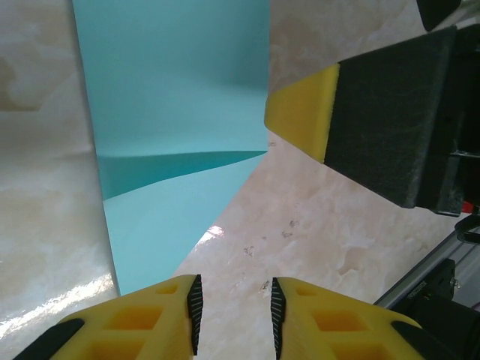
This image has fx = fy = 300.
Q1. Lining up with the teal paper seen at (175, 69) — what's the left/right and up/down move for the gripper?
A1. 3.5 cm left, 5.6 cm up.

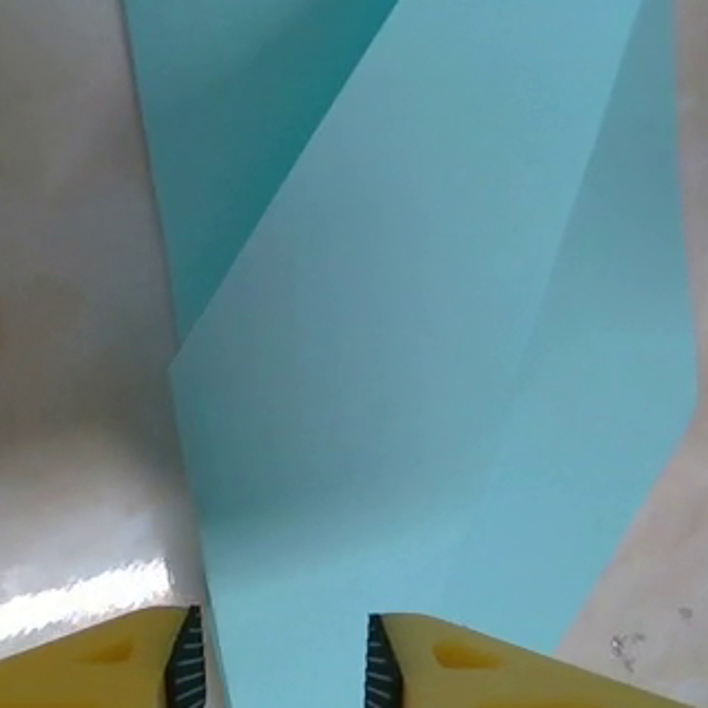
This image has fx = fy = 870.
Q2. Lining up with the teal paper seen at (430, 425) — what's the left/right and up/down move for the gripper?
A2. 1.9 cm right, 1.1 cm up.

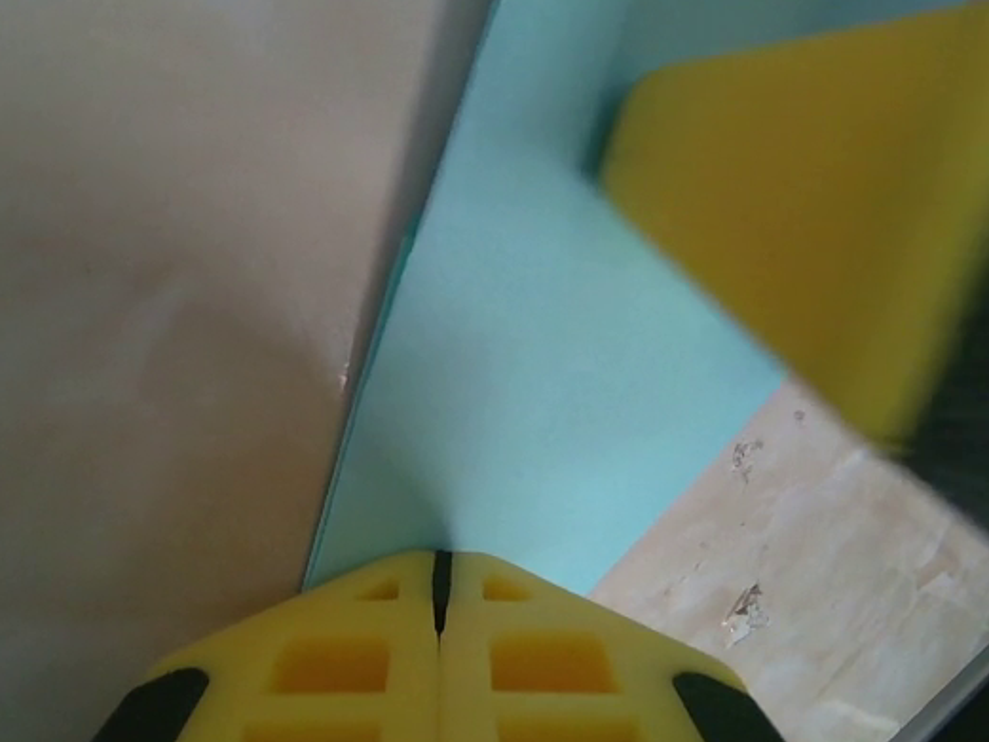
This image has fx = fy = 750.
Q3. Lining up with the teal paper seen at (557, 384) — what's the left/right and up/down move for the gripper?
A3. 1.5 cm right, 2.2 cm up.

